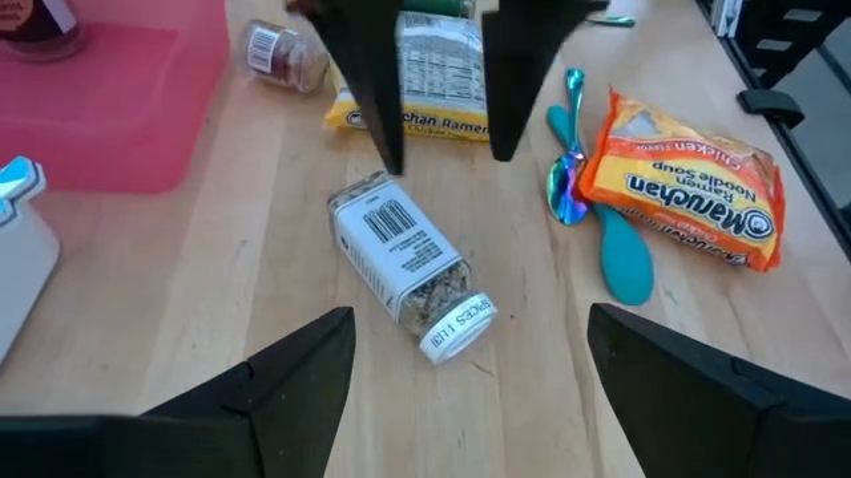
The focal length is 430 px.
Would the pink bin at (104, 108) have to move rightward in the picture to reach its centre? yes
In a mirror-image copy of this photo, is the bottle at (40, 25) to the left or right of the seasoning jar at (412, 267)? right
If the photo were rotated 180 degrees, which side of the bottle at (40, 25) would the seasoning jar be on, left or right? left
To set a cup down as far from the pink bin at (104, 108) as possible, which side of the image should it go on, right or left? right
